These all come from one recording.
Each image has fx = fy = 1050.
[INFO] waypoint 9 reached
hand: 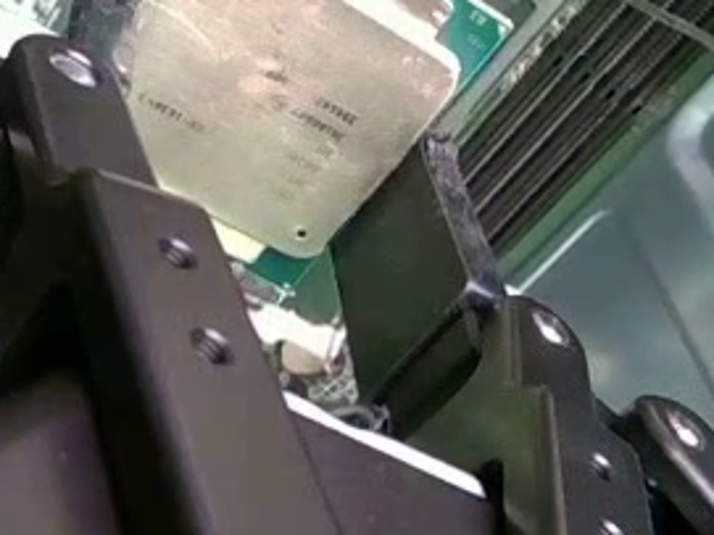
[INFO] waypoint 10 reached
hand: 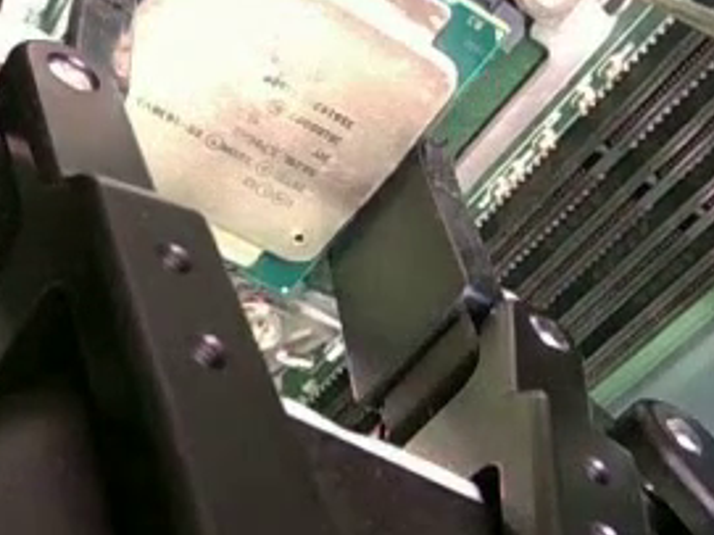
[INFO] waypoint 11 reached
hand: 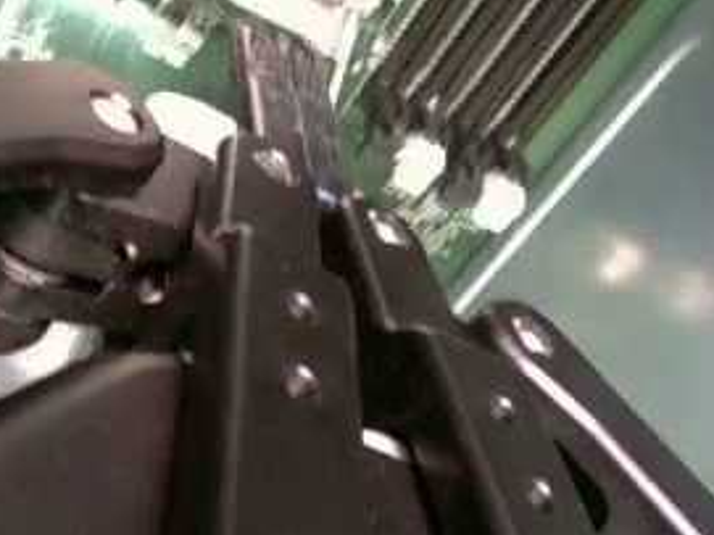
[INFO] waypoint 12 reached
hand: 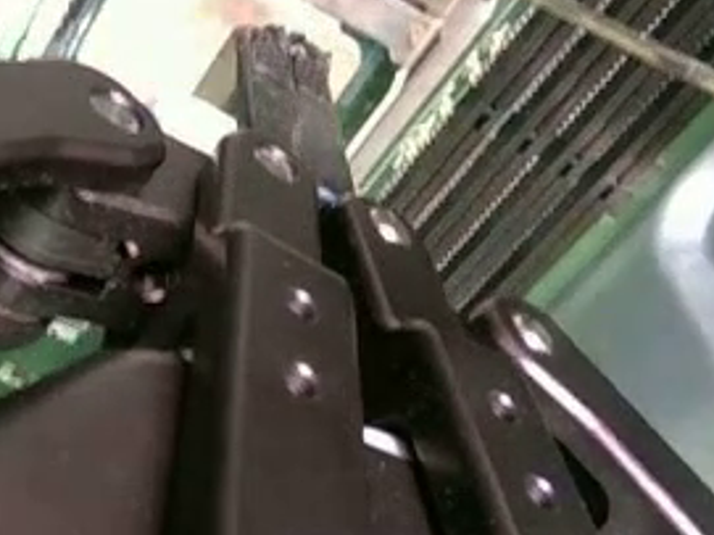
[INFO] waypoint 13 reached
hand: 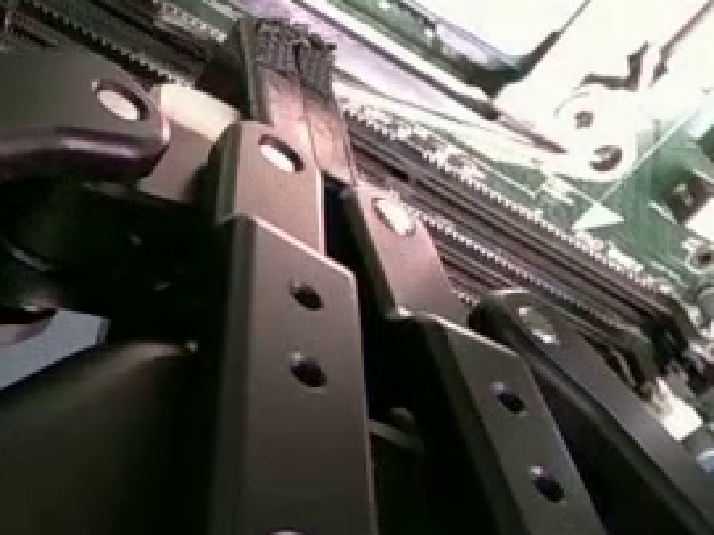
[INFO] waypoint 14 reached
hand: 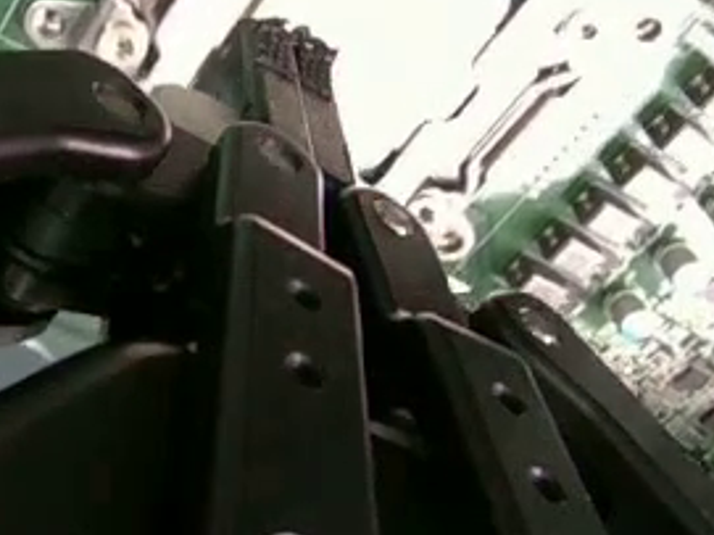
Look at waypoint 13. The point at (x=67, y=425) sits 7.9 centimeters from the camera.
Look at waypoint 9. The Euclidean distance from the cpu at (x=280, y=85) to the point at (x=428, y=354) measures 4.1 centimeters.
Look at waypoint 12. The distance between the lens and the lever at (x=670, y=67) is 13.6 centimeters.
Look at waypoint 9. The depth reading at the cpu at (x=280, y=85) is 14.3 centimeters.
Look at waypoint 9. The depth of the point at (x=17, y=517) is 6.7 centimeters.
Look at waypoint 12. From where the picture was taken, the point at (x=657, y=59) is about 13.8 centimeters away.
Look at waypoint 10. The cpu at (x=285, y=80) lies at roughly 14.5 centimeters from the camera.
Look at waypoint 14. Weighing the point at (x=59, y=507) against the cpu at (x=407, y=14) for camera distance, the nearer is the point at (x=59, y=507).
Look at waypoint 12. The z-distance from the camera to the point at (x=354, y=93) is 18.8 centimeters.
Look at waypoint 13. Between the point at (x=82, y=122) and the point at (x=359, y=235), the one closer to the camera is the point at (x=82, y=122).
